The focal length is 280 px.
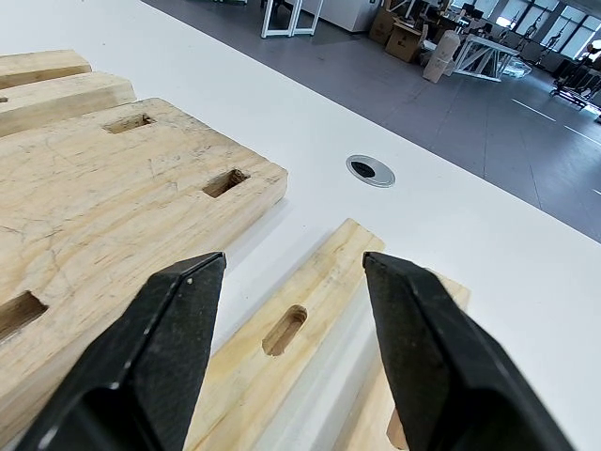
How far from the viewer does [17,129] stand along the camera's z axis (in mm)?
198

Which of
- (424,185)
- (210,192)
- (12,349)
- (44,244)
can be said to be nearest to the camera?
(12,349)

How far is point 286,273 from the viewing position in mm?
194

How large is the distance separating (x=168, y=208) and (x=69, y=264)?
57 mm

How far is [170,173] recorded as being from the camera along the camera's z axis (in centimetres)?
19.0

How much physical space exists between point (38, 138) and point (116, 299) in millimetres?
135

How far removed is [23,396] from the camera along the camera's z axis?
0.099 metres

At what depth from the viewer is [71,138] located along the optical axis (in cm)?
18.6

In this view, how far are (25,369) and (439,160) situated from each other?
439mm

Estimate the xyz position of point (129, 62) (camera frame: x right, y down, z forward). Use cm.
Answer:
(-19.7, -21.3, 33.5)

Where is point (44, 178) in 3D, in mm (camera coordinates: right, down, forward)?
(-141, -37, 159)

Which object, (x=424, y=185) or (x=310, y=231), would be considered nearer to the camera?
(x=310, y=231)

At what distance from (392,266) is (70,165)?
7.55 inches

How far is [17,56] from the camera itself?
0.235m

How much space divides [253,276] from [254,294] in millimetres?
13

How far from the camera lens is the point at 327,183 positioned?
0.925ft

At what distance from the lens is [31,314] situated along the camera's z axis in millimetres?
123

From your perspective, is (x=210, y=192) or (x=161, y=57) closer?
(x=210, y=192)

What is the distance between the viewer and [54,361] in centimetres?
10.6

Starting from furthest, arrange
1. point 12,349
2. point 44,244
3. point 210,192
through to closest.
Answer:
point 210,192 → point 44,244 → point 12,349

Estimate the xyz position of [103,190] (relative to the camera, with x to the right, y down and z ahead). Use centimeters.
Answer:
(-11.1, -3.1, 16.4)

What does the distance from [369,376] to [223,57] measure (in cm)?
46.4

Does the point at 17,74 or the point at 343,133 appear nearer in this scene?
the point at 17,74
